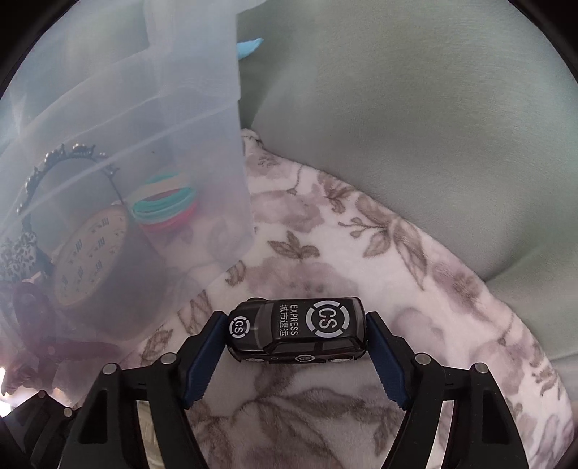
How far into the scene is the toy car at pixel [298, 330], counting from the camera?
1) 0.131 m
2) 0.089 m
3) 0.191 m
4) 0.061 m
2
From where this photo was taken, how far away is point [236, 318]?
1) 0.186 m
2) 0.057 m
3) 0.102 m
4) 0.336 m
3
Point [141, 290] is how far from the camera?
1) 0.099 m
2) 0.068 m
1
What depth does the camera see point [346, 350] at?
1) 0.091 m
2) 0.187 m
1
